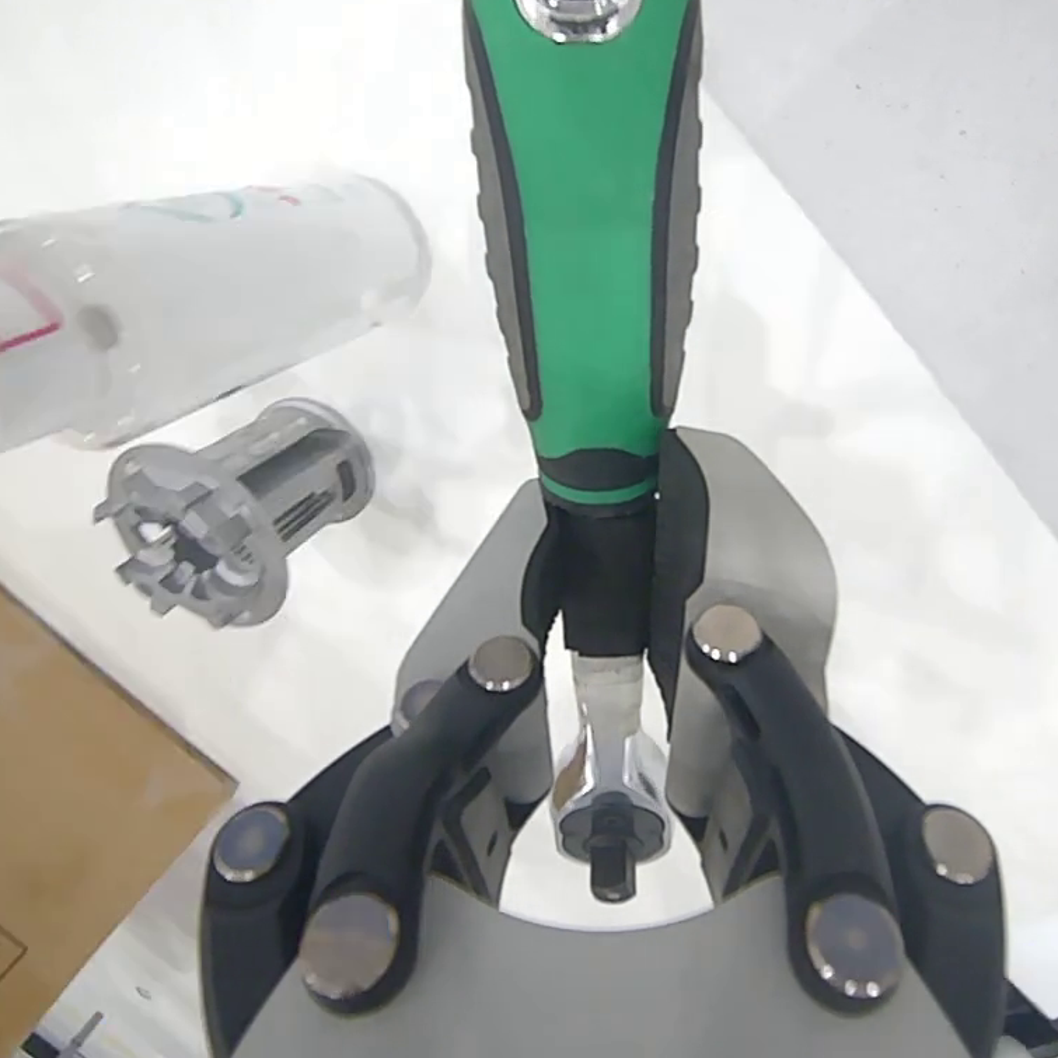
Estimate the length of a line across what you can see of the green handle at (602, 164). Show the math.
Actual span ≈ 2.7 cm
Edges: (479, 171), (697, 159)
Span in the image = √((697 − 479)² + (171 − 159)²) = 218 px
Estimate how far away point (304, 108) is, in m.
0.170
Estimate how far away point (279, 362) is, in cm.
14.2
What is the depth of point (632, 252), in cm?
8.6
